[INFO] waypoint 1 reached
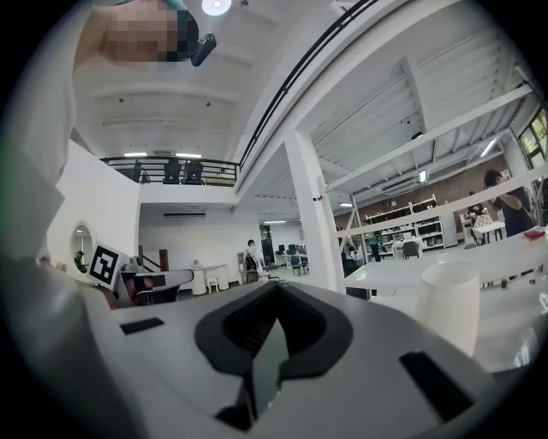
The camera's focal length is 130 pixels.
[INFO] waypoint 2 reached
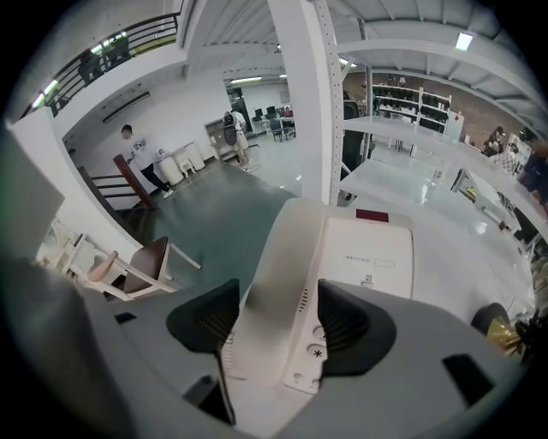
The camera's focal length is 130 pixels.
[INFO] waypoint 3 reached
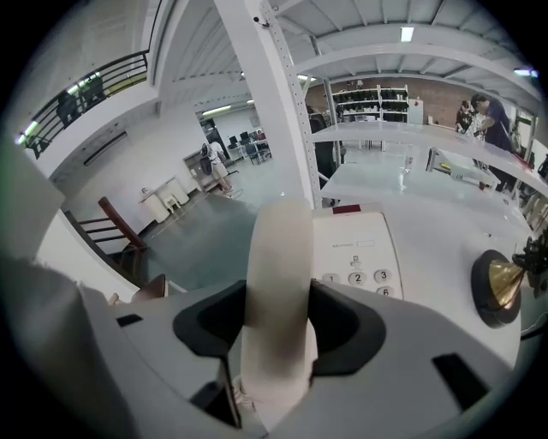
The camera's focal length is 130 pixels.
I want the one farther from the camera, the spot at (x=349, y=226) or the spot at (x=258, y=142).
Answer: The spot at (x=258, y=142).
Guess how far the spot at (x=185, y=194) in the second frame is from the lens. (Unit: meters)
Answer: 2.20 meters.
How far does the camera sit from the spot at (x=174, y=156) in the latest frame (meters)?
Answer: 2.87 meters.
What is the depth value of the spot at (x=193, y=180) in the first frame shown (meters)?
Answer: 3.18 meters.
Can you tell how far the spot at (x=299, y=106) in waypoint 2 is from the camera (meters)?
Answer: 0.62 meters.
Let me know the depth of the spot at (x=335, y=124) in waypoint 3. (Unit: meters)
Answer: 0.98 meters.
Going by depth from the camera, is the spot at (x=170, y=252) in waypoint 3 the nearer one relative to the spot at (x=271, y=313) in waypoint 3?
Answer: Nope.
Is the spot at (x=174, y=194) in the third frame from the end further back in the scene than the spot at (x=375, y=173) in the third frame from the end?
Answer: Yep.
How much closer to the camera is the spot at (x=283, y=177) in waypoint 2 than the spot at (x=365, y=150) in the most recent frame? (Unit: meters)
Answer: 0.70 meters.
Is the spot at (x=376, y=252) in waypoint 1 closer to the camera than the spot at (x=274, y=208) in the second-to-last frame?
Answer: Nope.
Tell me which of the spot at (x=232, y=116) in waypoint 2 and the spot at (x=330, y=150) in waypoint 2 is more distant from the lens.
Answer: The spot at (x=232, y=116) in waypoint 2.
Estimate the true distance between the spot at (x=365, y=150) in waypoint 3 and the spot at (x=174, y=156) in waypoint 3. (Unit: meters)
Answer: 5.44 meters.
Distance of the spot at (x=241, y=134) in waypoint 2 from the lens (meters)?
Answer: 2.73 meters.
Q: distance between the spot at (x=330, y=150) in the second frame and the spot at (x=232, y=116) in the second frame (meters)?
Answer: 2.76 meters.
